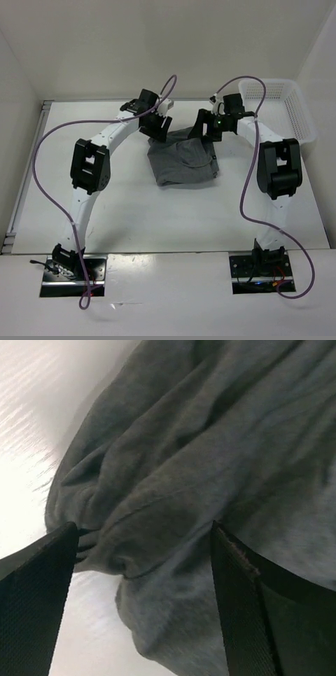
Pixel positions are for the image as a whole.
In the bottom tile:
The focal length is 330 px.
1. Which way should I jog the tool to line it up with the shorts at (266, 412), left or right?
The shorts at (266, 412)? right.
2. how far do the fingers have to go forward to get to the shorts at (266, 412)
5 centimeters.
